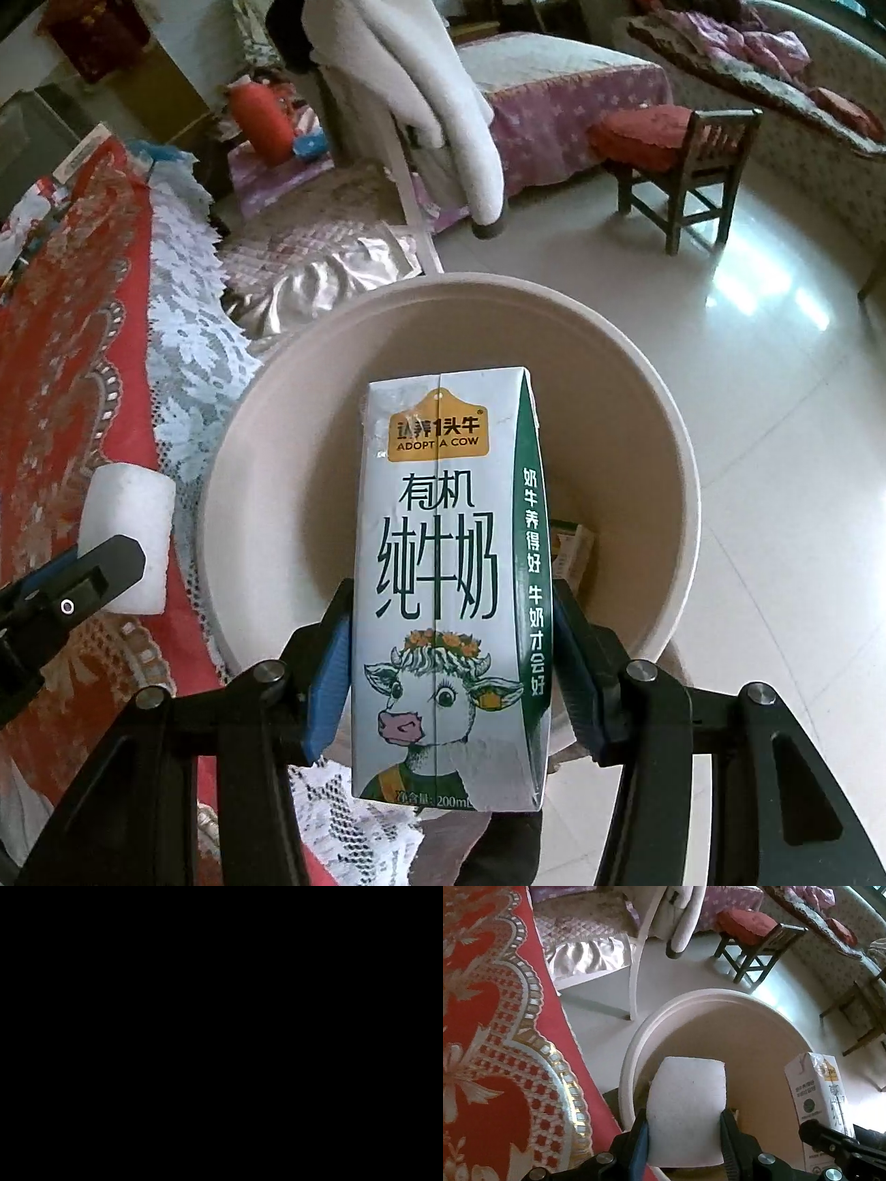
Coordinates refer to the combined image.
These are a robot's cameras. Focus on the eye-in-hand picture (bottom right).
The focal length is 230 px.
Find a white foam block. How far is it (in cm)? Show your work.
Pixel: (688, 1109)
Endpoints: (646, 1111), (720, 1114)
Size in pixels = √((720 − 646)² + (1114 − 1111)²) = 74 px
Real size ≈ 3.8 cm
Distance = focal length × real size / size in pixels = 230 × 3.8 / 74 = 11.8 cm
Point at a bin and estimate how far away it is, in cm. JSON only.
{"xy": [628, 1071], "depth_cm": 20.0}
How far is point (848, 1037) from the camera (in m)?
1.54
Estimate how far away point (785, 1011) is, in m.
1.40
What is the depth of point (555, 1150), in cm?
11.8
